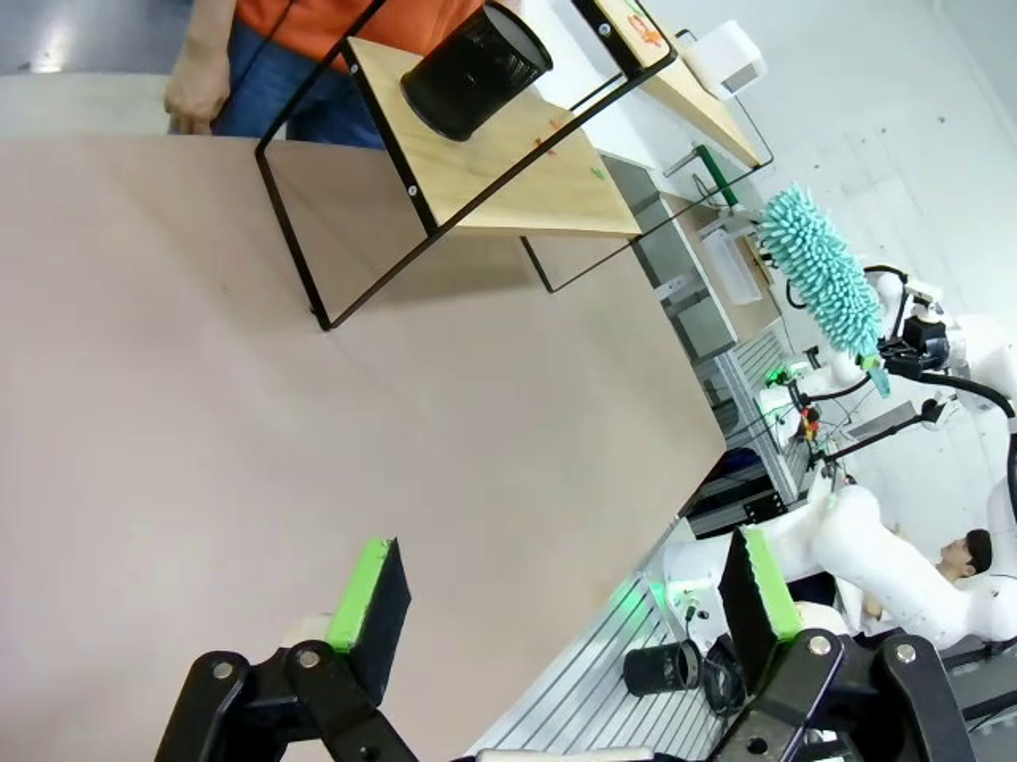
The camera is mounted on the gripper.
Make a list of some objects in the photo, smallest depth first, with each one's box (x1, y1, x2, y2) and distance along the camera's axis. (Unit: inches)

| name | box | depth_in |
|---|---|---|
| black cylindrical container | [400, 3, 553, 141] | 15.0 |
| black cylindrical container | [623, 641, 701, 697] | 31.1 |

